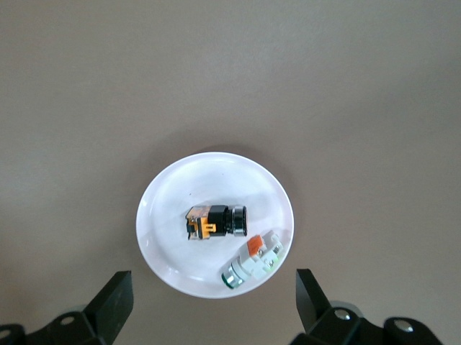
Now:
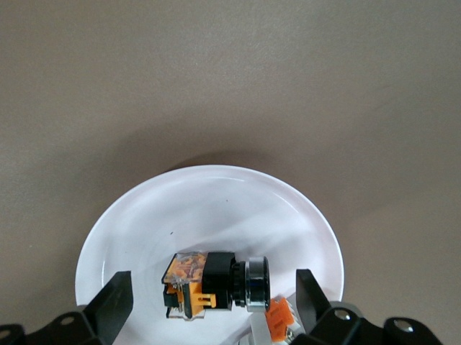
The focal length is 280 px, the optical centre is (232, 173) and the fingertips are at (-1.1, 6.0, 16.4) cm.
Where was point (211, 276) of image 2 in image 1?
[213, 214]
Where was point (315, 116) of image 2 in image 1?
[273, 123]
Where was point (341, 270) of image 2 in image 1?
[291, 216]
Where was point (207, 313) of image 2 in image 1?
[211, 236]
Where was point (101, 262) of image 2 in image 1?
[150, 212]
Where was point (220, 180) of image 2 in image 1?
[218, 162]
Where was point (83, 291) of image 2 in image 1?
[141, 227]
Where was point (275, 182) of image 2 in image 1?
[251, 163]
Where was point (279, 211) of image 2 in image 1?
[254, 181]
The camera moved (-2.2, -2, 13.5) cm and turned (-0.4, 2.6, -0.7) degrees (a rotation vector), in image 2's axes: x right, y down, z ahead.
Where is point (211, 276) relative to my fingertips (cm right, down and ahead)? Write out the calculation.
In image 1: (213, 214)
Lens distortion: small
Without the rotation = (213, 214) rotated by (0.4, -2.6, 0.7) degrees = (200, 212)
Shift in y = 212 - 276 = -64 px
Pixels from centre = 212 - 173 = 39 px
Depth = (focal length * move down - pixels from centre * move ahead) / shift = (280 * (-2) - 39 * 13.5) / (-64) = (-560 - 526.5) / (-64) = -1086.5 / (-64) = 17.0 cm
Right of the camera = (x - centre x) * depth / focal length = (211 - 232) * 17.0 / 280 = -1.3 cm
Down from the camera = (y - centre y) * depth / focal length = (276 - 173) * 17.0 / 280 = 6.3 cm
From the fingertips = (right, down, depth) - fingertips = (-1.3, 6.3, 17.0) - (-1.1, 6.0, 16.4) = (-0.2, 0.3, 0.6) cm
If I closed now, would that point be between the fingertips? maybe
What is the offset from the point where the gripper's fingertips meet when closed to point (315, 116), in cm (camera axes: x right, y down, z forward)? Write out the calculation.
In image 1: (273, 123)
Lens distortion: small
Without the rotation = (273, 123) rotated by (0.4, -2.6, 0.7) degrees = (261, 122)
Shift in x = 261 - 315 = -54 px
Pixels from centre = 261 - 232 = 29 px
Depth = (focal length * move right - pixels from centre * move ahead) / shift = (280 * (-2.2) - 29 * 13.5) / (-54) = (-616 - 391.5) / (-54) = -1007.5 / (-54) = 18.7 cm
Right of the camera = (x - centre x) * depth / focal length = (315 - 232) * 18.7 / 280 = 5.5 cm
Down from the camera = (y - centre y) * depth / focal length = (116 - 173) * 18.7 / 280 = -3.8 cm
From the fingertips = (right, down, depth) - fingertips = (5.5, -3.8, 18.7) - (-1.1, 6.0, 16.4) = (6.6, -9.8, 2.3) cm
If I closed now, would that point be between the fingertips? no
